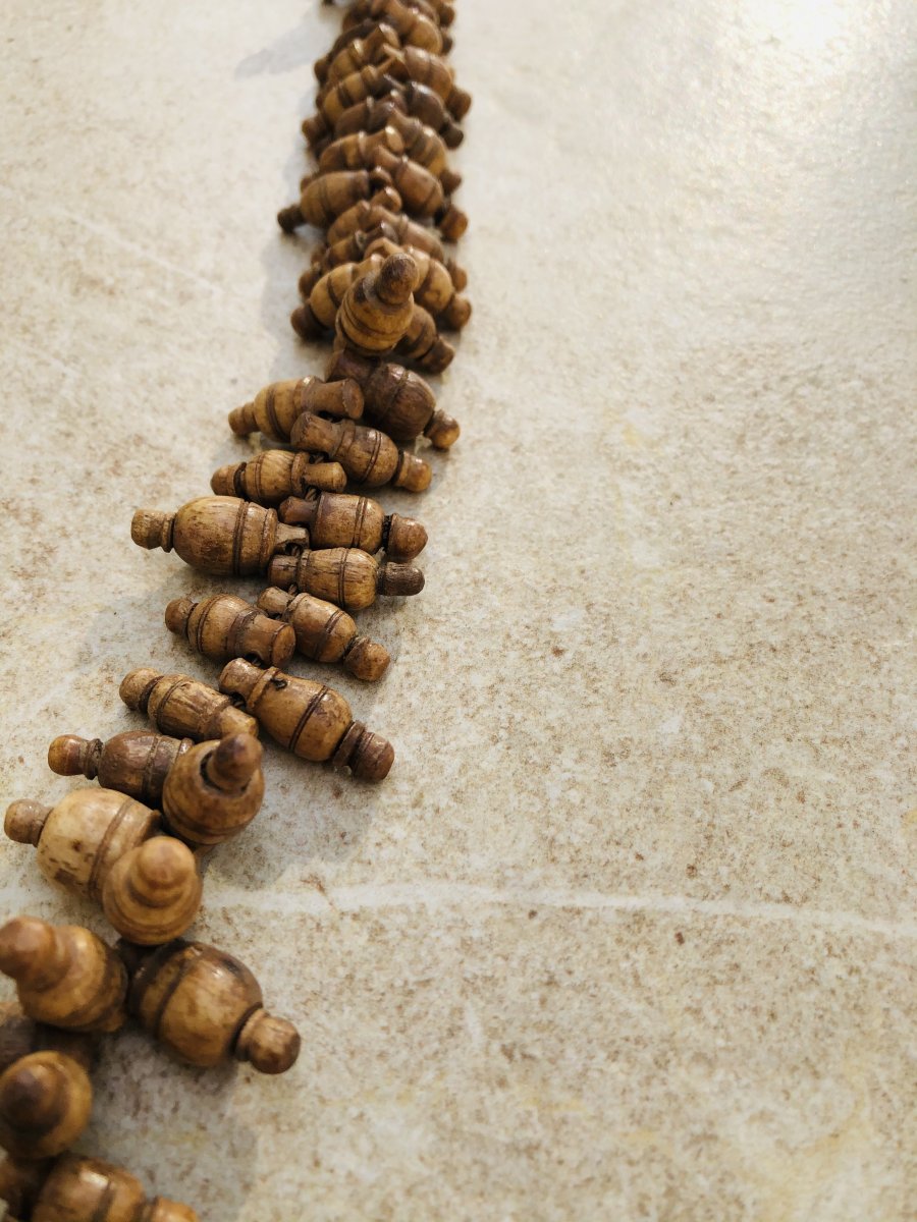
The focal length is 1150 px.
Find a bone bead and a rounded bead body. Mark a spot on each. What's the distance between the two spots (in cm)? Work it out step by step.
Bone bead: pixel (208, 1008), depth ≈ 10.4 cm
Rounded bead body: pixel (215, 534), depth ≈ 13.1 cm
Gap across the image ≈ 4.5 cm
Depth gap = 13.1 - 10.4 = 2.7 cm
Distance = sqrt(gap across the image^2 + depth gap^2) = sqrt(4.5^2 + 2.7^2) = 5.2 cm
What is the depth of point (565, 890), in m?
0.122
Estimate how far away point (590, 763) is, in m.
0.131
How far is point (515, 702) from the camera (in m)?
0.135
